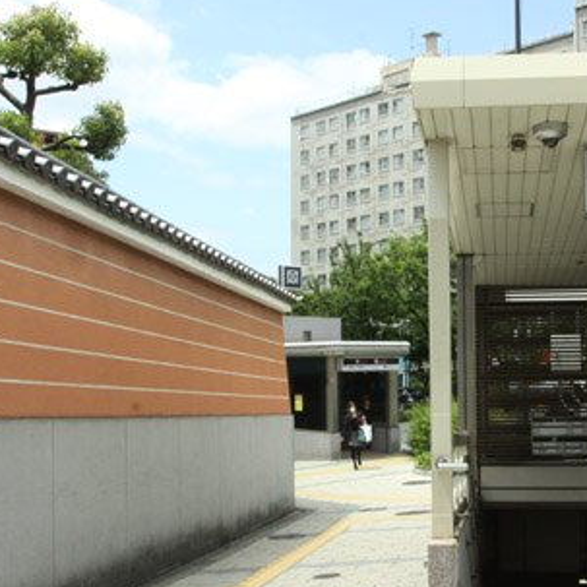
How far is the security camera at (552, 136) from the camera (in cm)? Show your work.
Edge pixels: (531, 134), (567, 134)
Actual size ≈ 23.3 cm
Apparent size = 567 - 531 = 36 px
Focal length ≈ 980 px
Depth = focal length · actual size / apparent size = 980 · 23.3 / 36 = 634.3 cm
